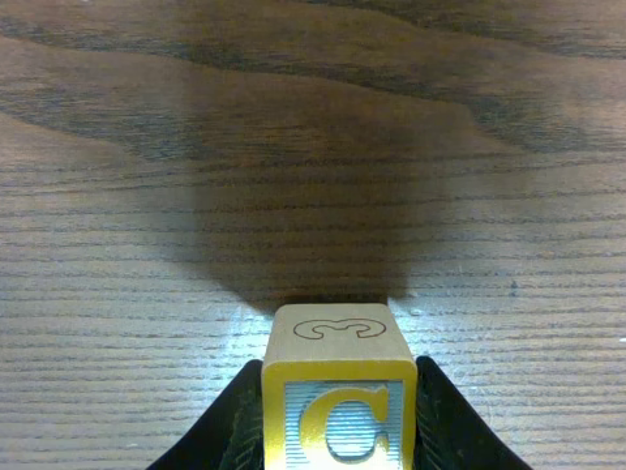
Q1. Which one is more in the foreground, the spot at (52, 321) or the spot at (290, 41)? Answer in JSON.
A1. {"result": "spot at (290, 41)"}

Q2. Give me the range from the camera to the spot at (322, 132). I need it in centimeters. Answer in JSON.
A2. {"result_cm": 9.7}

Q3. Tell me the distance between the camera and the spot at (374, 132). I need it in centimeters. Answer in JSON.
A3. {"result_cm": 9.7}

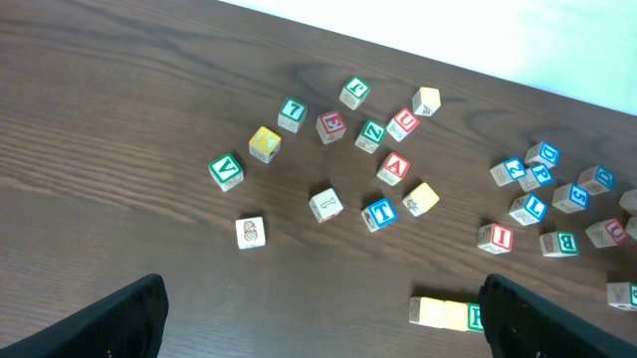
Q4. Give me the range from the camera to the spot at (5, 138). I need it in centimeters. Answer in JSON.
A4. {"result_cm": 38.4}

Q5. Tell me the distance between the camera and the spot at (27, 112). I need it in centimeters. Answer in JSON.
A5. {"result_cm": 39.9}

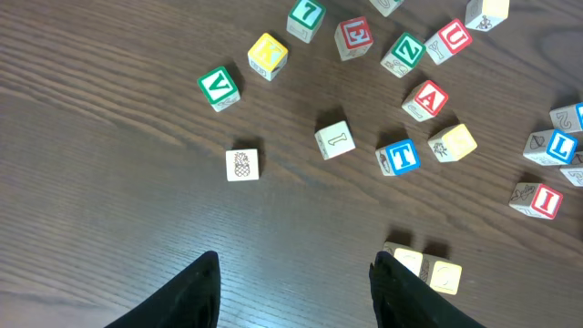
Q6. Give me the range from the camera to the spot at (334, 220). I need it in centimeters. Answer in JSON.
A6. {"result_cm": 32.5}

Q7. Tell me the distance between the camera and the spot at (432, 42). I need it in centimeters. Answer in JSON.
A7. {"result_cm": 32.6}

